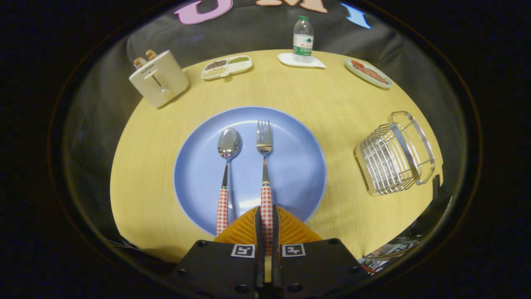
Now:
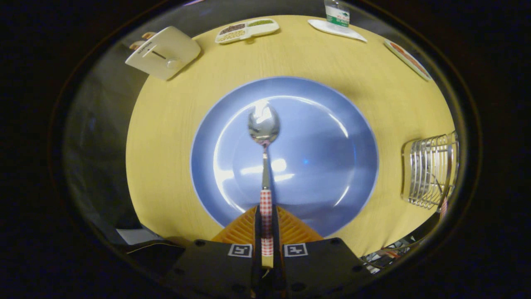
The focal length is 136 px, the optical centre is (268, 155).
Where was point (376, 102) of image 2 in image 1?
[327, 118]
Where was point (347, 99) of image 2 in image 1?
[295, 117]
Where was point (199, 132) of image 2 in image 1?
[183, 148]
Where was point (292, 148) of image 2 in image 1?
[254, 159]
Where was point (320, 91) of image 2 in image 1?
[275, 115]
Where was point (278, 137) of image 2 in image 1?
[239, 153]
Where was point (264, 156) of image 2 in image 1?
[232, 166]
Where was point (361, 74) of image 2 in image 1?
[315, 98]
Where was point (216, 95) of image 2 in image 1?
[198, 123]
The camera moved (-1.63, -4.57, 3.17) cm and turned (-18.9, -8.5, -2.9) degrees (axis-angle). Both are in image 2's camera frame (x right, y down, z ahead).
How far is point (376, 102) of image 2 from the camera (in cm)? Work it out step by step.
In image 1: (327, 118)
Lens distortion: too large to triangulate
Estimated depth ≈ 13.4 cm
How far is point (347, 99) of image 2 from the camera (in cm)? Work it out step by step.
In image 1: (295, 117)
Lens distortion: too large to triangulate
Estimated depth ≈ 11.7 cm
